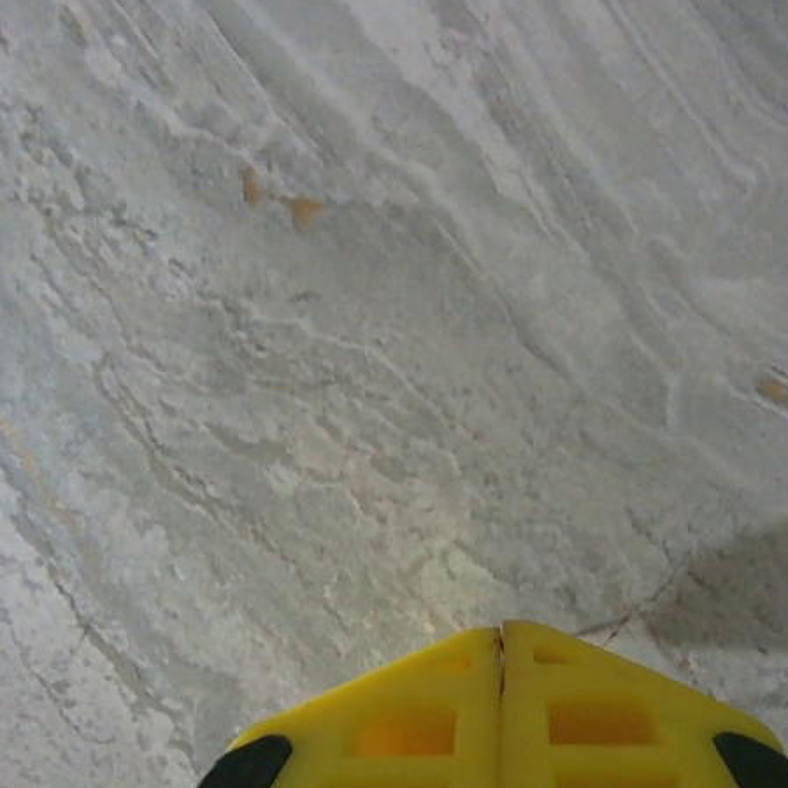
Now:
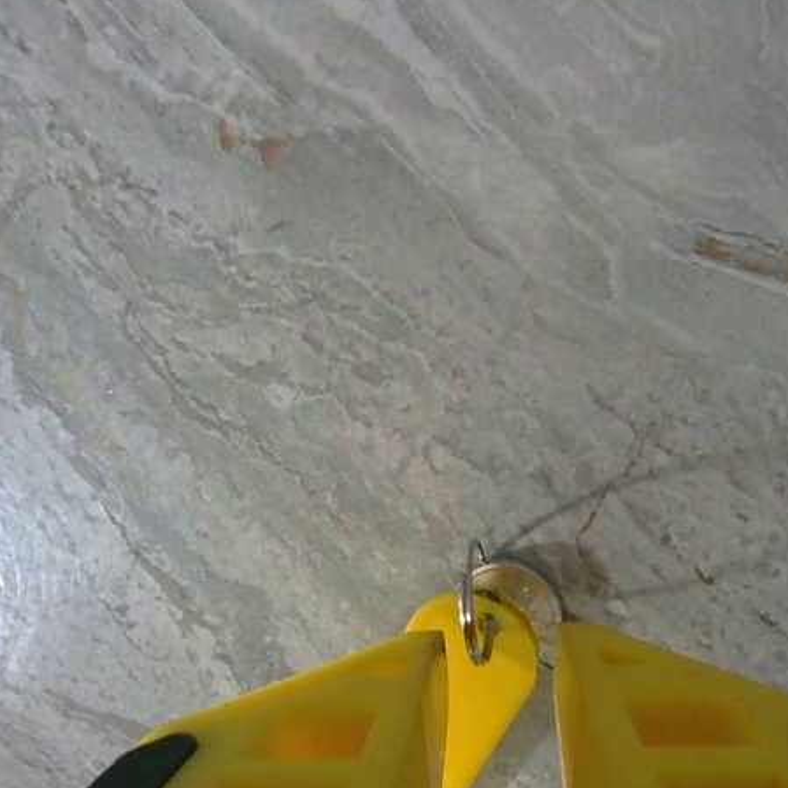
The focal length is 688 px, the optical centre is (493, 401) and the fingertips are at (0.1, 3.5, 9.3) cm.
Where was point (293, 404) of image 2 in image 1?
[298, 489]
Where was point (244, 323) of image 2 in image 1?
[249, 396]
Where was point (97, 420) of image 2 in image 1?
[52, 478]
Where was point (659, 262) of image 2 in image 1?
[719, 396]
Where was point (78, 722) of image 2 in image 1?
out of view
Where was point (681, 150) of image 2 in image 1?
[760, 288]
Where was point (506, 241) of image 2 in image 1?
[562, 352]
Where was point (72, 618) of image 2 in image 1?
out of view
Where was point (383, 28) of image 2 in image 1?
[455, 103]
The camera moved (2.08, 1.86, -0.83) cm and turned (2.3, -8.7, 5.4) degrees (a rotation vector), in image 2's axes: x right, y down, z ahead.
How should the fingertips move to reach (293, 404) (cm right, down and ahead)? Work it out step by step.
Match in image 1: (298, 489)
Lens distortion: small
Without the rotation = (298, 489) rotated by (-2.3, 8.7, -5.4) degrees = (416, 527)
Shift in x = 416 - 293 = 123 px
Pixels from centre = 416 - 493 = -77 px
Depth = (focal length * move right - pixels from centre * move ahead) / shift = (688 * 2.08 - (-77) * (-0.83)) / 123 = (1431.04 - 63.91) / 123 = 1367.13 / 123 = 11.1 cm
Right of the camera = (x - centre x) * depth / focal length = (293 - 493) * 11.1 / 688 = -3.2 cm
Down from the camera = (y - centre y) * depth / focal length = (404 - 401) * 11.1 / 688 = 0.0 cm
Offset = (right, down, depth) - fingertips = (-3.2, 0.0, 11.1) - (0.1, 3.5, 9.3) = (-3.3, -3.5, 1.8) cm
Between the fingers? no
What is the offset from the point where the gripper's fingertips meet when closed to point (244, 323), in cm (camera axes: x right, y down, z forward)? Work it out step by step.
Match in image 1: (249, 396)
Lens distortion: small
Without the rotation = (249, 396) rotated by (-2.3, 8.7, -5.4) degrees = (363, 441)
Shift in x = 363 - 244 = 119 px
Pixels from centre = 363 - 493 = -130 px
Depth = (focal length * move right - pixels from centre * move ahead) / shift = (688 * 2.08 - (-130) * (-0.83)) / 119 = (1431.04 - 107.9) / 119 = 1323.14 / 119 = 11.1 cm
Right of the camera = (x - centre x) * depth / focal length = (244 - 493) * 11.1 / 688 = -4.0 cm
Down from the camera = (y - centre y) * depth / focal length = (323 - 401) * 11.1 / 688 = -1.3 cm
Offset = (right, down, depth) - fingertips = (-4.0, -1.3, 11.1) - (0.1, 3.5, 9.3) = (-4.1, -4.8, 1.8) cm
Between the fingers? no
